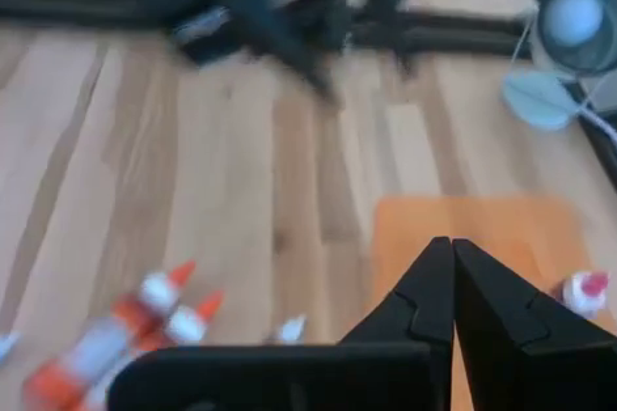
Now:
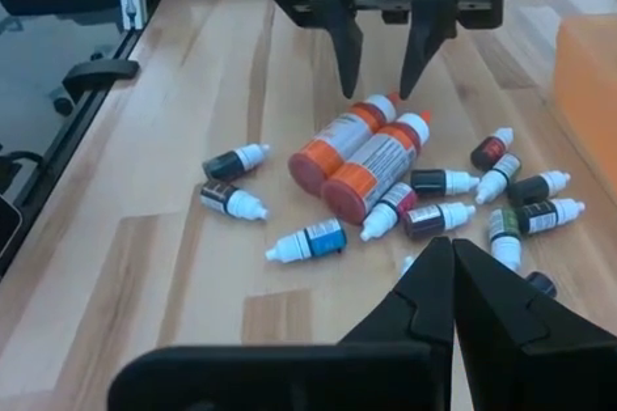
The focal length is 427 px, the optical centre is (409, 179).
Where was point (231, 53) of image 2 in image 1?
[20, 149]
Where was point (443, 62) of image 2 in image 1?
[271, 184]
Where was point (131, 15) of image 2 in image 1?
out of view
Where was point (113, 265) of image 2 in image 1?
out of view
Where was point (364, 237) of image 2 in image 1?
out of view
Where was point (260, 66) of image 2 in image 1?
[52, 177]
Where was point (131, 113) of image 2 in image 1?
out of view
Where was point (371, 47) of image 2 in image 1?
[198, 156]
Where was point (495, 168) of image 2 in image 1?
hidden
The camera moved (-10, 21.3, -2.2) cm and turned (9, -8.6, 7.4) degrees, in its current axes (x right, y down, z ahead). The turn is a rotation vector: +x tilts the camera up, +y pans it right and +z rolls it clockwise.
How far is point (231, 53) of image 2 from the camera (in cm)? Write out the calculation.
In image 1: (20, 149)
Lens distortion: small
Corrected for the turn = (20, 149) rotated by (-9, 8.6, -7.4) degrees = (124, 257)
Shift in y = 257 − 53 = 204 px
Pixels from centre = 257 − 179 = 78 px
Depth = (focal length × move down − pixels from centre × move ahead) / shift = (427 × 21.3 − 78 × (-2.2)) / 204 = (9095.1 − (-171.6)) / 204 = 9266.7 / 204 = 45.4 cm
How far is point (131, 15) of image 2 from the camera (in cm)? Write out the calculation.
In image 1: out of view, so can't triangulate
Depth ≈ 48.3 cm
